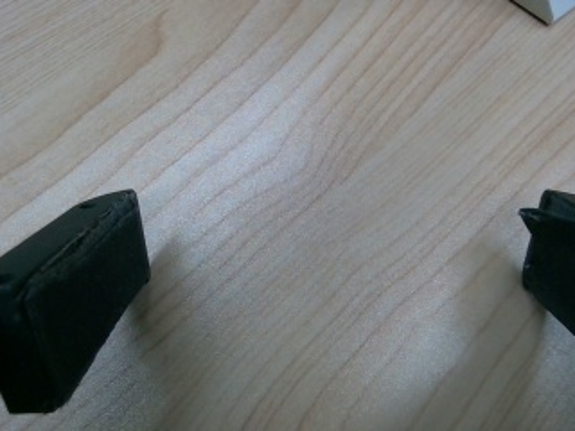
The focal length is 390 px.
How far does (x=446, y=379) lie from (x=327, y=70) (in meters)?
0.093

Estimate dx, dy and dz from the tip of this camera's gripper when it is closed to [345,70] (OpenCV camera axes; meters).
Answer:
(0.003, -0.047, 0.010)

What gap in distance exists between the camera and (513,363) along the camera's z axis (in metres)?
0.087

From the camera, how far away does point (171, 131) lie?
4.52 inches

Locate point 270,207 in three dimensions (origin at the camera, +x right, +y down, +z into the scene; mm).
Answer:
(-4, -2, 105)

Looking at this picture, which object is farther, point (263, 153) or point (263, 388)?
point (263, 153)

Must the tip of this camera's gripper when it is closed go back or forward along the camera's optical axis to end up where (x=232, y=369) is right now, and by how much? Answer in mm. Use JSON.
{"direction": "back", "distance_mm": 21}

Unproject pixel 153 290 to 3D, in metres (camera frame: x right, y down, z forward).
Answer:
(-0.033, 0.018, 0.098)

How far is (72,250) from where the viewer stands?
64mm

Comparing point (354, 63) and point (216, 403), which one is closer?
point (216, 403)

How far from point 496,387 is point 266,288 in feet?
0.189

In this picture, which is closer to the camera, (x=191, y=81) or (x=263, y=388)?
(x=263, y=388)

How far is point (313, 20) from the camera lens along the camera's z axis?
129 mm

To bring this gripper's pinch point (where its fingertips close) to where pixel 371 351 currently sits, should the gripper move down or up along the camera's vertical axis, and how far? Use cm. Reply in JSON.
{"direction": "down", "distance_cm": 3.0}

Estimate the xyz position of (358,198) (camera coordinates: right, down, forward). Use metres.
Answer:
(0.019, -0.005, 0.105)

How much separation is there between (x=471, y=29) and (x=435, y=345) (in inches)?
4.03

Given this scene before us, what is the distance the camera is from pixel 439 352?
3.51 inches

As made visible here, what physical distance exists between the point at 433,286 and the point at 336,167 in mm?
41

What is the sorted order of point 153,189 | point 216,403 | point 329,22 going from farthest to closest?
point 329,22 > point 153,189 > point 216,403

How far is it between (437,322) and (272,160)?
0.060 meters

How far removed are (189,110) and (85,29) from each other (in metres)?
0.050

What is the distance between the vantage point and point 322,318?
9.3 centimetres

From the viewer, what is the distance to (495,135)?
0.110m

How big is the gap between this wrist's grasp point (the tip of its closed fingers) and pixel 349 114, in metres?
0.032

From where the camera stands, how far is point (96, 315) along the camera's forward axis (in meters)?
0.069

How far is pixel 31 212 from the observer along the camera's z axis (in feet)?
0.352

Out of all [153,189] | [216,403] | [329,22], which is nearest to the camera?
[216,403]
